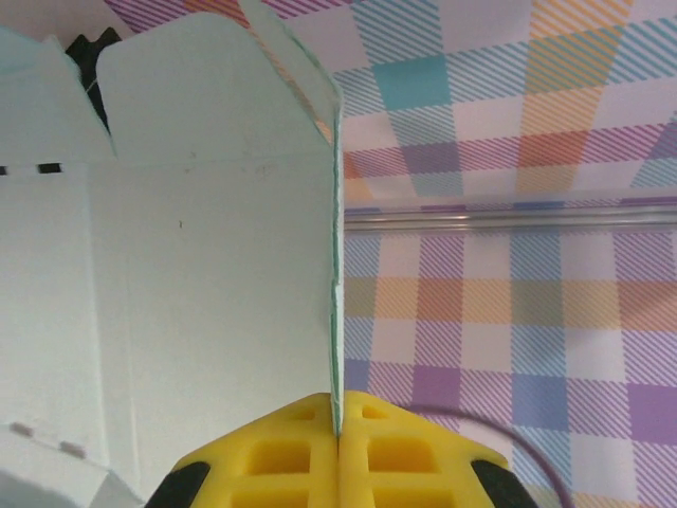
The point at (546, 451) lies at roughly 690 mm from the camera.
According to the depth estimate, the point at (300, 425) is 74 mm from the camera.
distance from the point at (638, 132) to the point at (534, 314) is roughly 347 mm
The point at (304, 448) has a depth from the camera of 71 mm.
